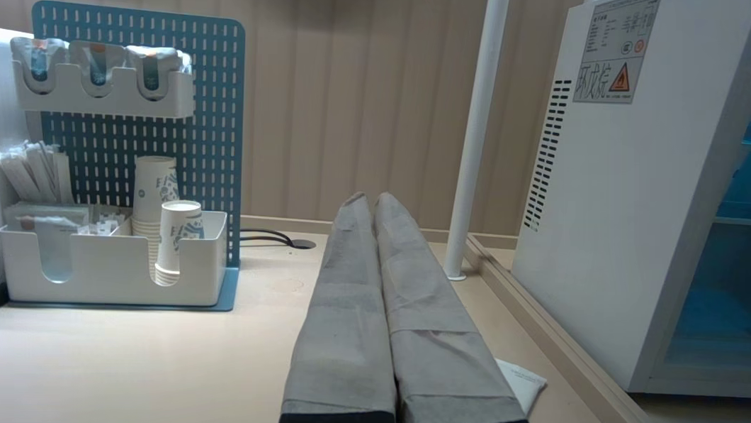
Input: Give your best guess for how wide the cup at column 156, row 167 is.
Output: Somewhere near 5.8 centimeters.
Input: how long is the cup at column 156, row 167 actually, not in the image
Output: That's around 9.5 centimeters.
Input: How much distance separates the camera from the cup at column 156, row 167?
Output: Around 65.7 centimeters.
